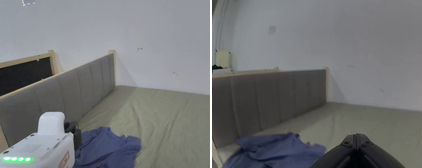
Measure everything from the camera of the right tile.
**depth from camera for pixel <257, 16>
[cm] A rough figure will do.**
235 centimeters

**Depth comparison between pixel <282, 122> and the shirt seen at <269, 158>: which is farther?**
Pixel <282, 122>

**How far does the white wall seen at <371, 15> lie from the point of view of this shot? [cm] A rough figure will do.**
104 centimeters

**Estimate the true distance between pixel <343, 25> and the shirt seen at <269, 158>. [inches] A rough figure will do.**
51 inches

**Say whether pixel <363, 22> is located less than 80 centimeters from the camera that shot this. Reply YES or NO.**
NO

